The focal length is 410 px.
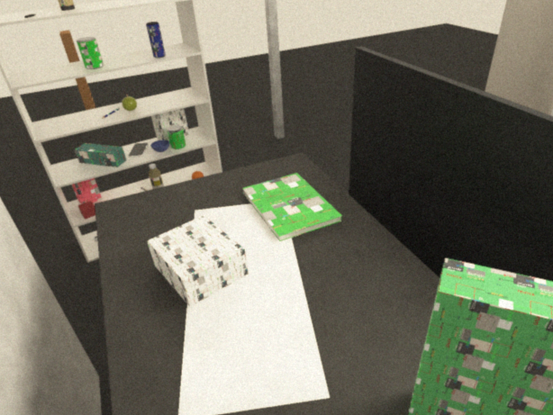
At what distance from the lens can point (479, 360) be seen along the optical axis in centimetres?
44.4

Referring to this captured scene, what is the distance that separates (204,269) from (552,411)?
1.836 ft

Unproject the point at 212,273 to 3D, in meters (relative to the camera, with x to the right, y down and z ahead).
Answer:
(-0.125, 0.128, 0.781)

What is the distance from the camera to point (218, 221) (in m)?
1.019

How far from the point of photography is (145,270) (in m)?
0.883

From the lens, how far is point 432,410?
52.4cm

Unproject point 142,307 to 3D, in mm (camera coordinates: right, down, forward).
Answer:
(-263, 197, 792)

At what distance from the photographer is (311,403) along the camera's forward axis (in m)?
0.603

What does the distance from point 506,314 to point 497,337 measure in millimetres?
35

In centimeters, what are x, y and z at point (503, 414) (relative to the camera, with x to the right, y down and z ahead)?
(26.9, 24.8, 47.3)

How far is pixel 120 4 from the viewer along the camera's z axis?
164.9 centimetres

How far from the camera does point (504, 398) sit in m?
0.458

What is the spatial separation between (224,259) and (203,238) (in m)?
0.087

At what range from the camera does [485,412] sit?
1.587 ft

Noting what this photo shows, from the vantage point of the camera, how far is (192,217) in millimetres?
1042
